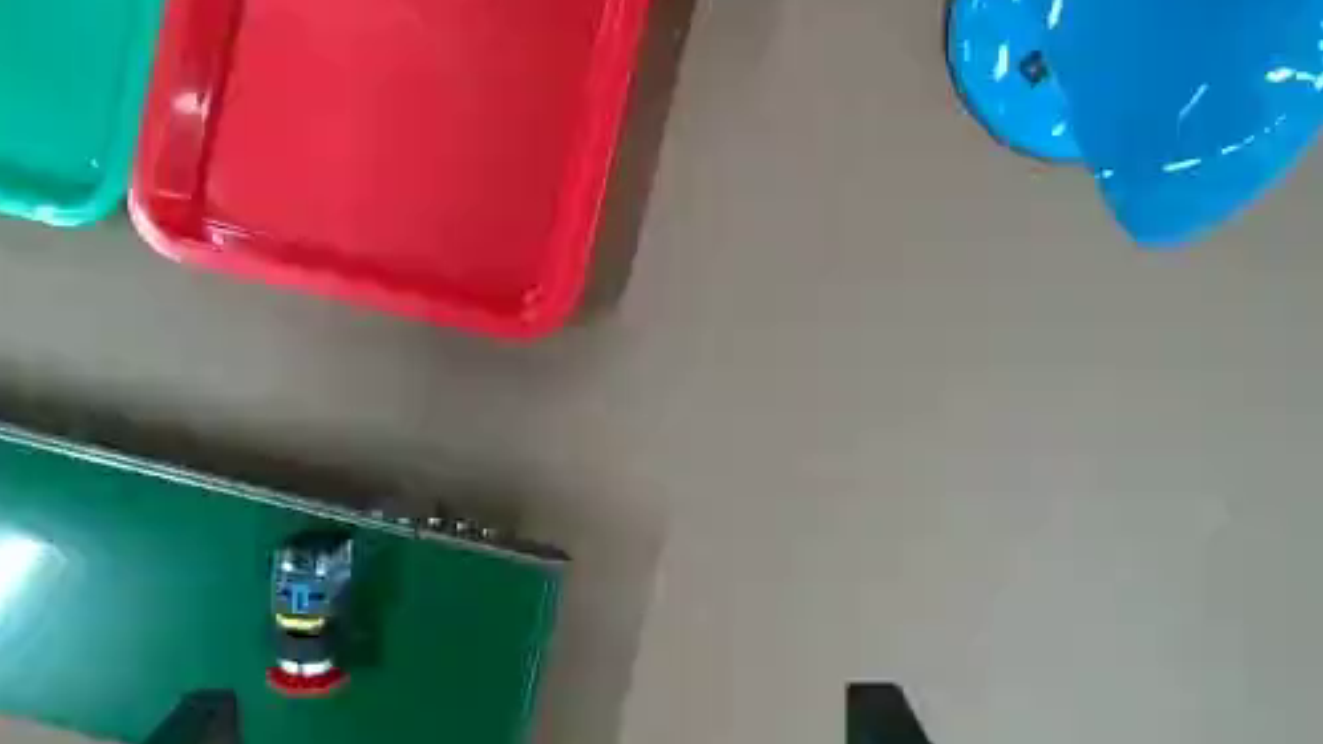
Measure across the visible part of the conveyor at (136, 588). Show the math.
Physical span: about 15.5 cm
Endpoints: (103, 736), (164, 464)
Apparent span = sqrt((164 - 103)^2 + (736 - 464)^2) = 279 px
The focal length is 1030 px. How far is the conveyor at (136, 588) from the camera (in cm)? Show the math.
Depth = focal length * physical span / apparent span = 1030 * 15.5 / 279 = 57.2 cm
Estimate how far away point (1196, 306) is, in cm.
57.8
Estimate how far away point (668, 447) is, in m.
0.600
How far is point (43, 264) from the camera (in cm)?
61.4
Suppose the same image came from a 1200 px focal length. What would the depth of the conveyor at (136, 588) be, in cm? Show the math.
Depth = focal length * physical span / apparent span = 1200 * 15.5 / 279 = 66.7 cm
